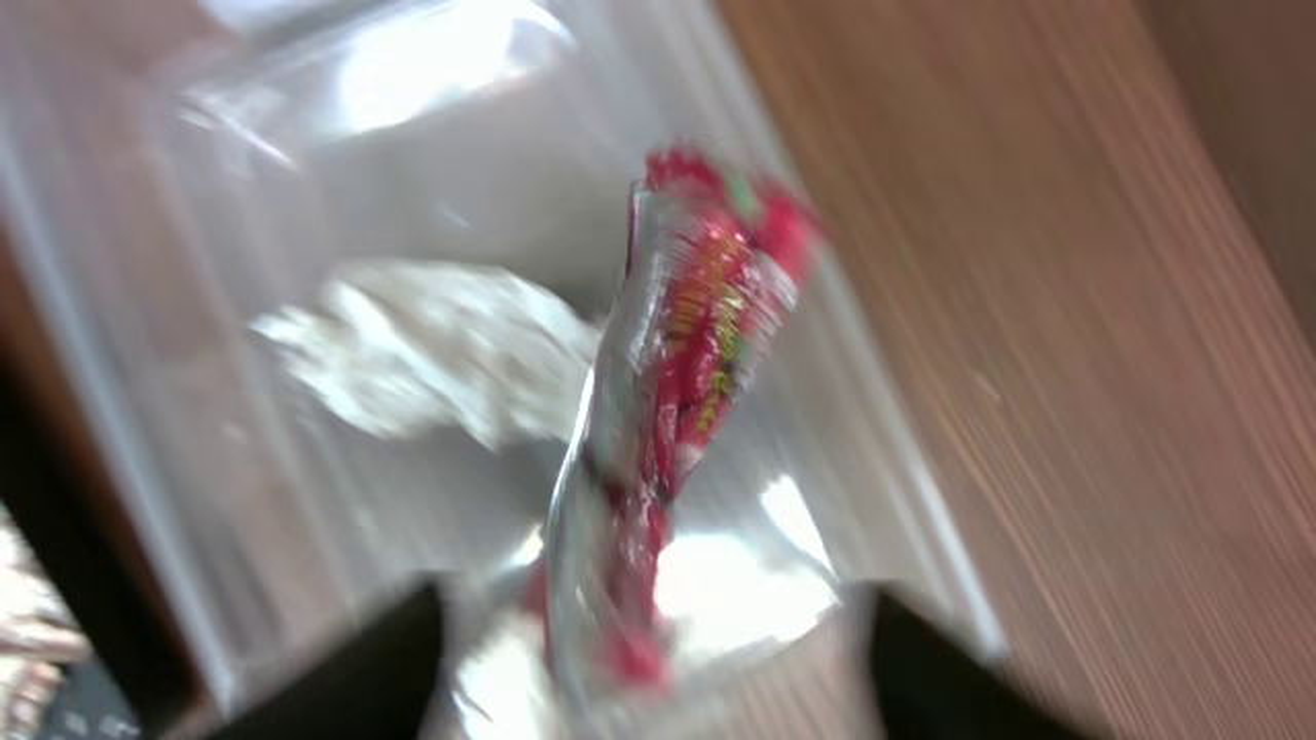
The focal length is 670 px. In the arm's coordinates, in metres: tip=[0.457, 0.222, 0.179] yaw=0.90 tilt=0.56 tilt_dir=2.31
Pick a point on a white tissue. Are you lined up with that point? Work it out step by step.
White tissue: pixel (441, 346)
Where the gripper would land: (613, 494)
Offset right in the image ≈ -0.063 m
Offset up in the image ≈ 0.055 m
Image right, in the arm's axes = (cos(yaw), sin(yaw)) = (cos(0.90), sin(0.90)) = (0.622, 0.783)
Image up, in the arm's axes = (-sin(yaw), cos(yaw)) = (-0.783, 0.622)
Move = offset right × image right + offset up × image up = -0.063 × (0.622, 0.783) + 0.055 × (-0.783, 0.622) = (-0.082, -0.015) m
Target = tip + move = (0.457, 0.222) + (-0.082, -0.015) = (0.375, 0.207) m
Length of the move = √((-0.082)² + (-0.015)²) = 0.083 m
Lined up (within 0.02 m)? 0.083 ≥ 0.02, so no
